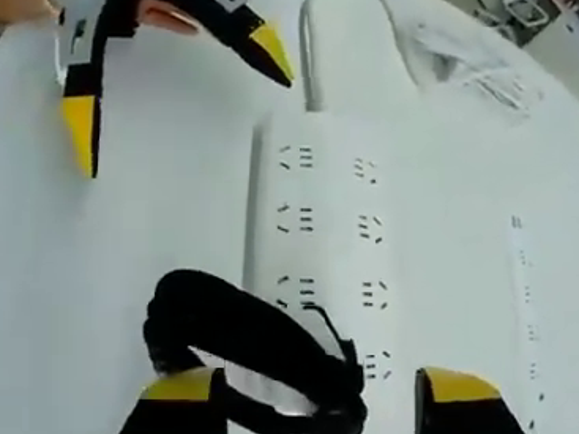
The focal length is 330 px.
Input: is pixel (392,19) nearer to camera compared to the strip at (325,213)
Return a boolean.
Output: False
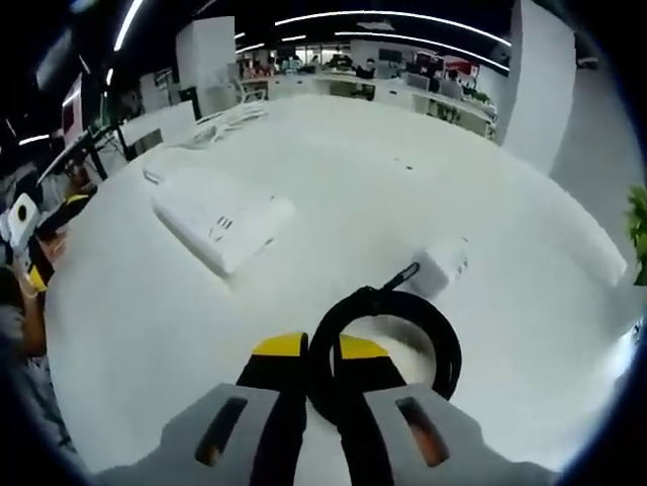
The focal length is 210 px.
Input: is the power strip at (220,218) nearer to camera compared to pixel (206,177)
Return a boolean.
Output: True
